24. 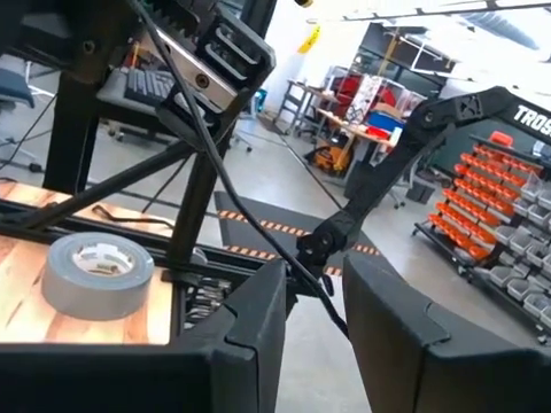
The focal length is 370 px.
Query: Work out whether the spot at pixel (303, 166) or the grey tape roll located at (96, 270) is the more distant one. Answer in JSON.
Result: {"result": "spot at pixel (303, 166)"}
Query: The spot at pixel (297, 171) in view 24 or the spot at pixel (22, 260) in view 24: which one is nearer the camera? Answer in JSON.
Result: {"result": "spot at pixel (22, 260) in view 24"}
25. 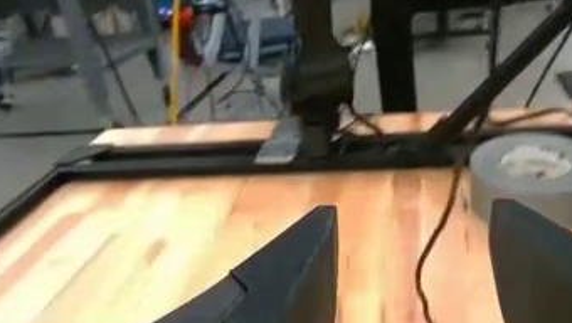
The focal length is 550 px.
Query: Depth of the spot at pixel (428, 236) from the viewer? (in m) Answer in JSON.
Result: {"result_m": 0.55}
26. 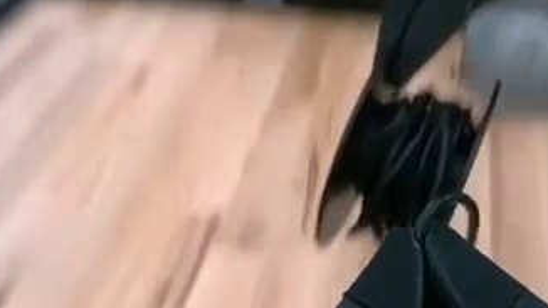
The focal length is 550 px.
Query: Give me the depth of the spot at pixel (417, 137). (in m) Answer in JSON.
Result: {"result_m": 0.16}
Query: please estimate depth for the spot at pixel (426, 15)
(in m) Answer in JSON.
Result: {"result_m": 0.16}
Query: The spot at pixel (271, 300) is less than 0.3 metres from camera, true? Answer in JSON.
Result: {"result": false}
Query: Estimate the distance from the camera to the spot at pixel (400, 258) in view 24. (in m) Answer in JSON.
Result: {"result_m": 3.27}
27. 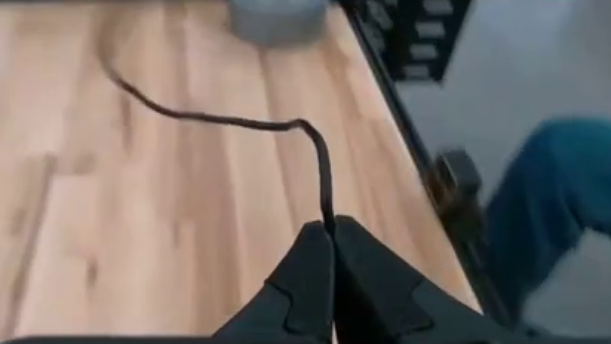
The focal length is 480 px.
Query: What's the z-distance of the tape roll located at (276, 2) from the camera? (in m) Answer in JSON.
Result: {"result_m": 0.62}
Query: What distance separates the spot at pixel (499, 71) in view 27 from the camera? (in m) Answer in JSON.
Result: {"result_m": 1.94}
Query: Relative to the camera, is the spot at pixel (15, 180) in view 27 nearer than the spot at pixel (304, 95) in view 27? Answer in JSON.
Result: {"result": true}
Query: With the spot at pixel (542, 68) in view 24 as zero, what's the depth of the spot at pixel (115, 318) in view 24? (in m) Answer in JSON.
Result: {"result_m": -3.99}
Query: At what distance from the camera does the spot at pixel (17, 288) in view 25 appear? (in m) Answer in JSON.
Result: {"result_m": 0.60}
